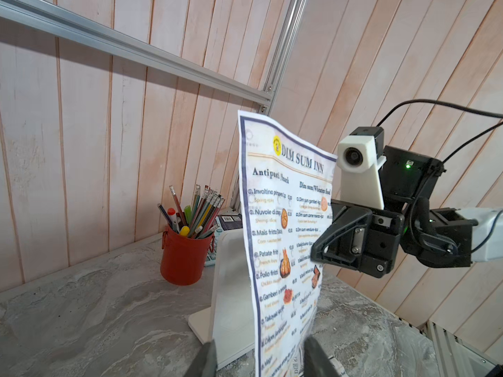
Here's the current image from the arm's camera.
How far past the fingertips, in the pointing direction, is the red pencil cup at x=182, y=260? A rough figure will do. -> Still 32 cm.
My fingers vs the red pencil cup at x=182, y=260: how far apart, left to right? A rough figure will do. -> It comes to 15 cm to the left.
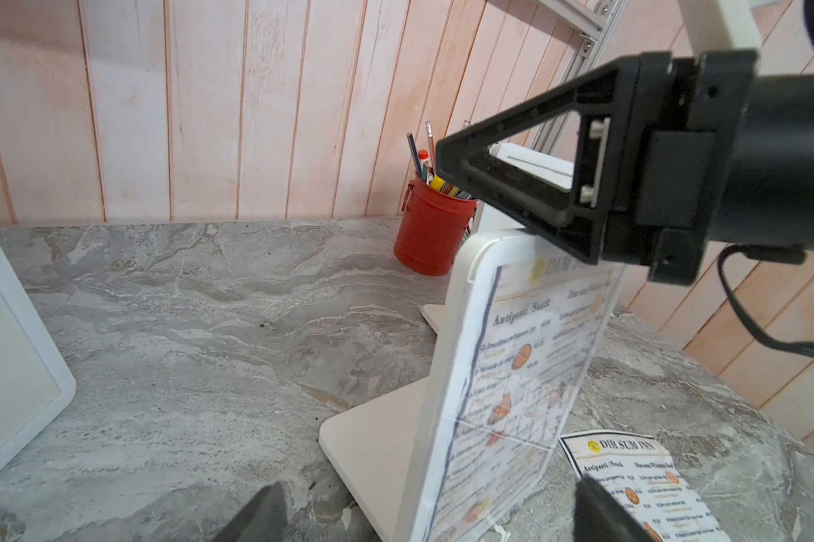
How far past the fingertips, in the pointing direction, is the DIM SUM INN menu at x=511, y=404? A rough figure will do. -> Still 9 cm.
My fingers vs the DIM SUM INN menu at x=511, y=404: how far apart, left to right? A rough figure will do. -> It comes to 5 cm to the right.
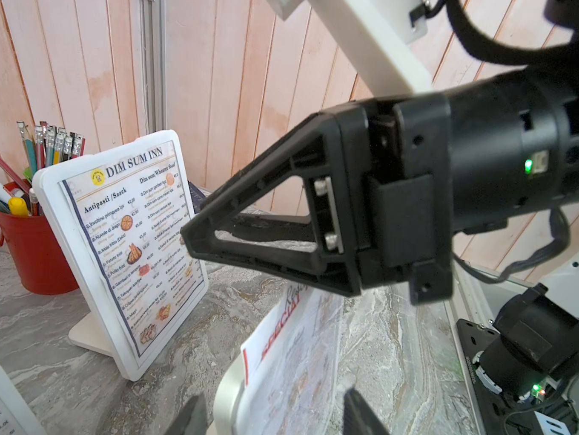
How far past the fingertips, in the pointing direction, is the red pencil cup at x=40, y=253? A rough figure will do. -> Still 24 cm.
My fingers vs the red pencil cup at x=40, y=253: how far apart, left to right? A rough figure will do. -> It comes to 28 cm to the left.
